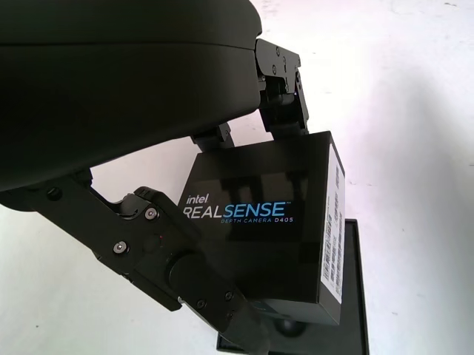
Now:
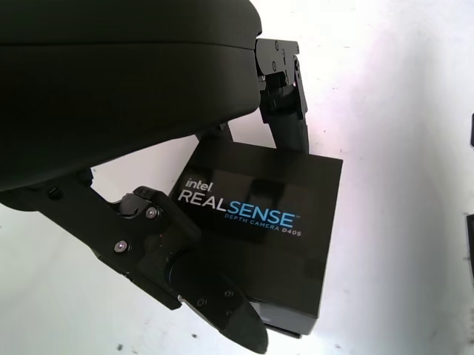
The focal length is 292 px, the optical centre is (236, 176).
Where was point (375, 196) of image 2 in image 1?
[420, 211]
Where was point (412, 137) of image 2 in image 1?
[438, 151]
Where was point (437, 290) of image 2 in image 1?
out of view
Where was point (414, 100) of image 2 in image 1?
[429, 119]
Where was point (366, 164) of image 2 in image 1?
[402, 183]
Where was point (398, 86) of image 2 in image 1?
[411, 110]
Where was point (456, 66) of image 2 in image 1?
[458, 84]
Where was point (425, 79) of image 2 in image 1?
[433, 100]
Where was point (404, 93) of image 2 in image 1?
[418, 115]
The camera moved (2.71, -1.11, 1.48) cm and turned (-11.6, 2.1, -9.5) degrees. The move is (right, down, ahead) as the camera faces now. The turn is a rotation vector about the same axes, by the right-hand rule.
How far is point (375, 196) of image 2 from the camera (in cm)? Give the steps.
In image 1: (420, 211)
Lens distortion: small
Without the rotation = (420, 211) rotated by (11.6, -2.1, 9.5) degrees = (400, 180)
Parallax in x = 400 − 375 = 25 px
Pixels from centre = 400 − 236 = 164 px
Depth = (focal length × move right − pixels from centre × move ahead) ÷ parallax = (292 × 2.71 − 164 × 1.48) ÷ 25 = (791.32 − 242.72) ÷ 25 = 548.6 ÷ 25 = 21.9 cm
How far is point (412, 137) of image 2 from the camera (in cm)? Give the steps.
In image 1: (438, 151)
Lens distortion: small
Without the rotation = (438, 151) rotated by (11.6, -2.1, 9.5) degrees = (434, 125)
Parallax in x = 434 − 412 = 22 px
Pixels from centre = 434 − 236 = 198 px
Depth = (focal length × move right − pixels from centre × move ahead) ÷ parallax = (292 × 2.71 − 198 × 1.48) ÷ 22 = (791.32 − 293.04) ÷ 22 = 498.28 ÷ 22 = 22.6 cm
